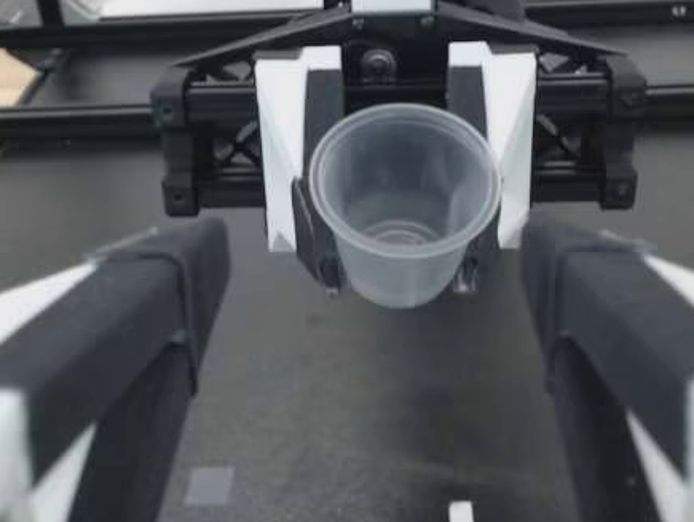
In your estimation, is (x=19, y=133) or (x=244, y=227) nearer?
(x=244, y=227)

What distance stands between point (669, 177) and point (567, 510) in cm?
28.6

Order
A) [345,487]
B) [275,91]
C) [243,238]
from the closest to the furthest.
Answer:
1. [275,91]
2. [345,487]
3. [243,238]

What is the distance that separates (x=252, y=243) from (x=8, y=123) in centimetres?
24.7

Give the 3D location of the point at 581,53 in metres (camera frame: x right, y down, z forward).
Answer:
(0.080, -0.071, 0.345)

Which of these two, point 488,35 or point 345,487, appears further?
point 345,487

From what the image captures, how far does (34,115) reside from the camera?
72.8 cm

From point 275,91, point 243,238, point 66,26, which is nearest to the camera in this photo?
point 275,91

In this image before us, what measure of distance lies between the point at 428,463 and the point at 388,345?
0.084 metres

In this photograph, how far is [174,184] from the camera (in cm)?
34.2

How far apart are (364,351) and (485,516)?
0.393ft

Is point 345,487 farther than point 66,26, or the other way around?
point 66,26

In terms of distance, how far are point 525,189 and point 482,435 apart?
0.547 ft

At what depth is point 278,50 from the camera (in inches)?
13.55

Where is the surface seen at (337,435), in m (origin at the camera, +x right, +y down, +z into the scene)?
(-0.004, 0.078, 0.456)

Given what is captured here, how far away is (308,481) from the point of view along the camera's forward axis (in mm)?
434

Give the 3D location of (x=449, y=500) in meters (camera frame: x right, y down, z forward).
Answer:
(0.042, 0.099, 0.421)

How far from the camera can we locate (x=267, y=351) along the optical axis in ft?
1.674

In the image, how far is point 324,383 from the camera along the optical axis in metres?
0.486

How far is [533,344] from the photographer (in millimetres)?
501

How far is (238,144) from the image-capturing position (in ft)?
1.156

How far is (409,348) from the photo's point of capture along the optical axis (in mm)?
504

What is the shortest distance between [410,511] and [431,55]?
187 millimetres
